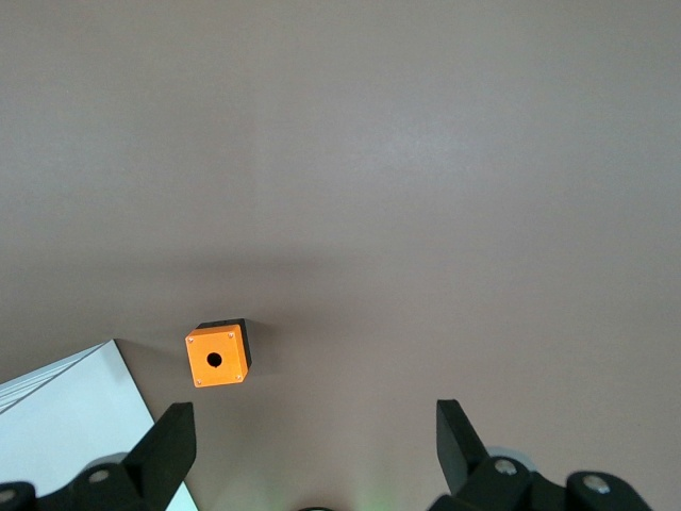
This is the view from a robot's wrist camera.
How far is the surface at x=475, y=253 to the surface at x=263, y=25? A rough figure will do.
Answer: 18 inches
The surface at x=651, y=289 closer than 40 inches to the lens? True or false?
Answer: True
Depth of the surface at x=552, y=333 from the viewer? A rough figure will do.
Answer: 25 inches
Could you tell me how far apart the surface at x=552, y=333 and the surface at x=651, y=289 really are? A rough figure will do.
Answer: 7 inches
the depth at the surface at x=475, y=253? A rough figure will do.
Answer: 25 inches
Based on this photo, what's the distance between the surface at x=569, y=283 and the surface at x=387, y=126? A rough figure will do.
Answer: 14 inches
Along the viewing direction, how far away is the surface at x=263, y=25? A rough figure will do.
Answer: 23 inches
What's the depth to the surface at x=569, y=283? A rough figure will do.
Answer: 25 inches
